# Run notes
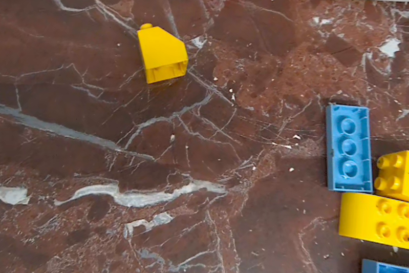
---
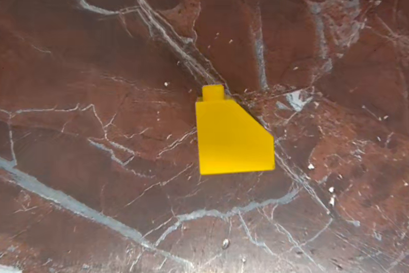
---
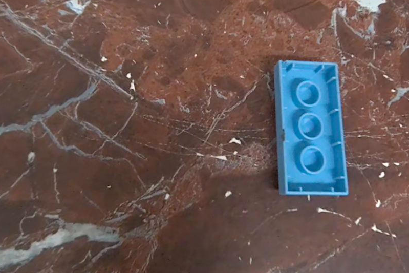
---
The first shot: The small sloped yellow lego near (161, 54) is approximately three centimetres in width.
